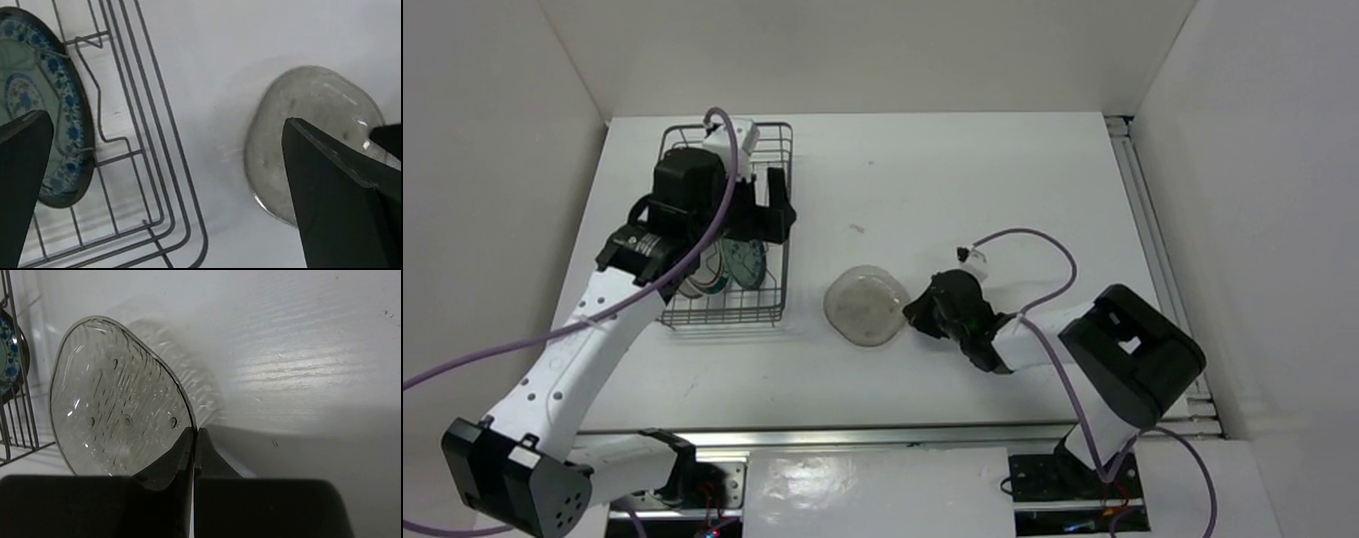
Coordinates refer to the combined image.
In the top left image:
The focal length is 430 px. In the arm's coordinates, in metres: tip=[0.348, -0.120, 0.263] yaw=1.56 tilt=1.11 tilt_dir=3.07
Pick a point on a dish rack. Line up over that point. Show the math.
Dish rack: at (151, 126)
Spot straight below the gripper: (139, 152)
Gap right in the image ≈ 0.009 m
Gap up in the image ≈ 0.024 m
Image right, in the arm's axes = (cos(yaw), sin(yaw)) = (cos(1.56), sin(1.56)) = (0.011, 1.000)
Image up, in the arm's axes = (-sin(yaw), cos(yaw)) = (-1.000, 0.011)
Move = gap right * image right + gap up * image up = 0.009 * (0.011, 1.000) + 0.024 * (-1.000, 0.011) = (-0.024, 0.009) m
Goal = tip + move = (0.348, -0.120) + (-0.024, 0.009) = (0.324, -0.111) m
Distance to move = sqrt((-0.024)^2 + 0.009^2) = 0.026 m
Already lined up (within 0.02 m)? 0.026 >= 0.02, so no
